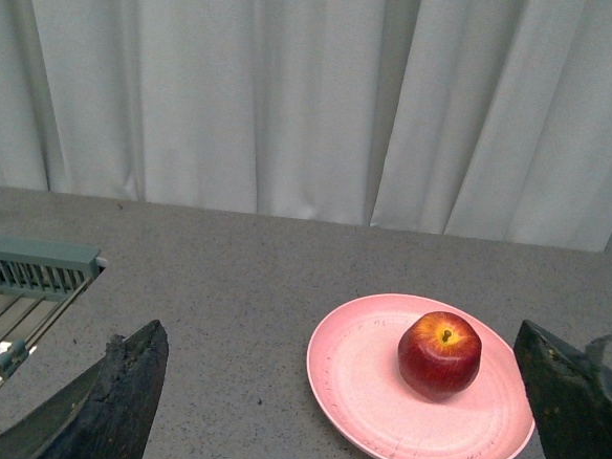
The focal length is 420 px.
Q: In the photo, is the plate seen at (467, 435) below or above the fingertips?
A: Below
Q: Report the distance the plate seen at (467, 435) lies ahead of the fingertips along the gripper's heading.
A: 6.9 in
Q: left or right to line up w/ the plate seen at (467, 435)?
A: Right
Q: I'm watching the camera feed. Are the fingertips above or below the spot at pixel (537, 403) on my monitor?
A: Above
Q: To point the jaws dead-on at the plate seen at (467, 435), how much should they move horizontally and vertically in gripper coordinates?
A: 5.9 in right, 10.7 in down
